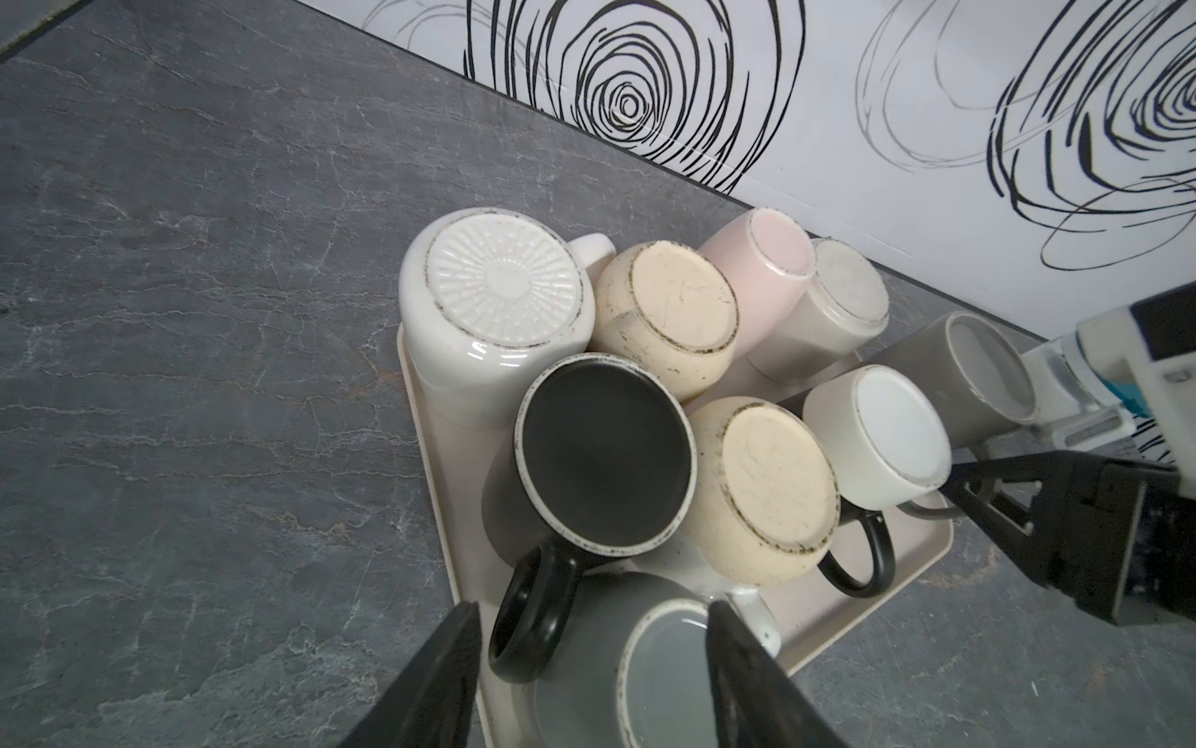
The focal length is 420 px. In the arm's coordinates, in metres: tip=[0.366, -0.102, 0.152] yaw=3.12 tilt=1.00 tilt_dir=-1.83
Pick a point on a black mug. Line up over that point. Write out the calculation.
Black mug: pixel (587, 492)
Going straight down, the gripper lands at: (525, 622)
Error right in the image: about 0.017 m
Error up in the image: about 0.040 m
Image right, in the arm's axes = (cos(yaw), sin(yaw)) = (cos(3.12), sin(3.12)) = (-1.000, 0.022)
Image up, in the arm's axes = (-sin(yaw), cos(yaw)) = (-0.022, -1.000)
Move = error right * image right + error up * image up = 0.017 * (-1.000, 0.022) + 0.040 * (-0.022, -1.000) = (-0.018, -0.040) m
Target = tip + move = (0.366, -0.102) + (-0.018, -0.040) = (0.348, -0.142) m
Distance to move = sqrt((-0.018)^2 + (-0.040)^2) = 0.044 m
Lined up already (within 0.02 m)? 0.044 >= 0.02, so no
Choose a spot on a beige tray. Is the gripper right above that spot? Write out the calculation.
Beige tray: pixel (816, 614)
Going straight down, the gripper lands at: (525, 622)
Error right in the image: about 0.211 m
Error up in the image: about 0.002 m
Image right, in the arm's axes = (cos(yaw), sin(yaw)) = (cos(3.12), sin(3.12)) = (-1.000, 0.022)
Image up, in the arm's axes = (-sin(yaw), cos(yaw)) = (-0.022, -1.000)
Move = error right * image right + error up * image up = 0.211 * (-1.000, 0.022) + 0.002 * (-0.022, -1.000) = (-0.211, 0.003) m
Target = tip + move = (0.366, -0.102) + (-0.211, 0.003) = (0.155, -0.099) m
Distance to move = sqrt((-0.211)^2 + 0.003^2) = 0.211 m
Lined up (within 0.02 m)? 0.211 >= 0.02, so no
